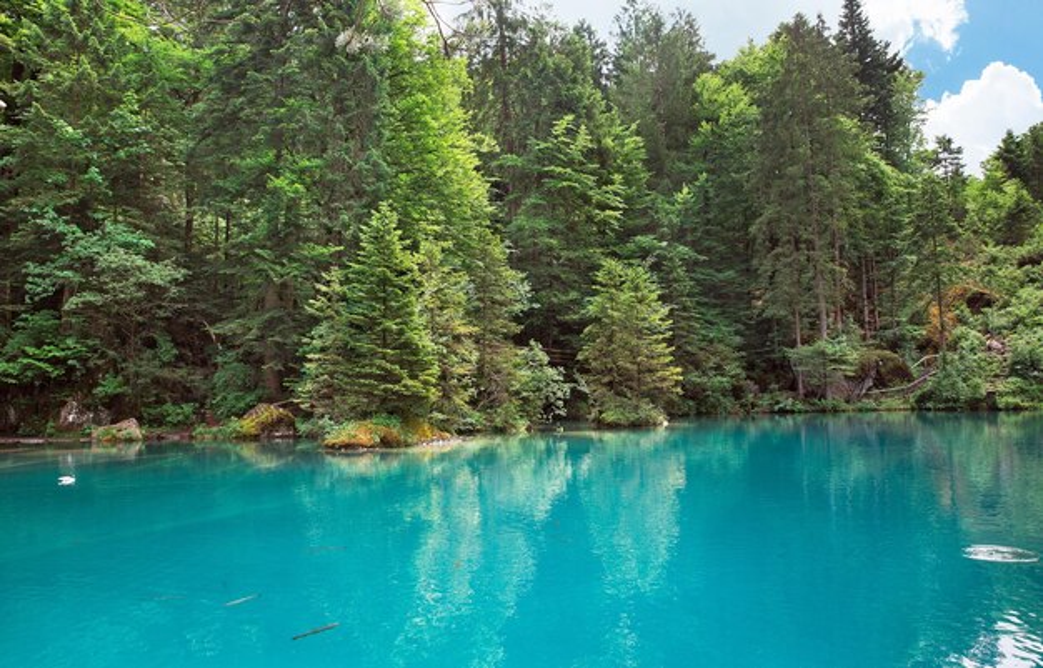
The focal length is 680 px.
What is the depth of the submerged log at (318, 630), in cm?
512.9
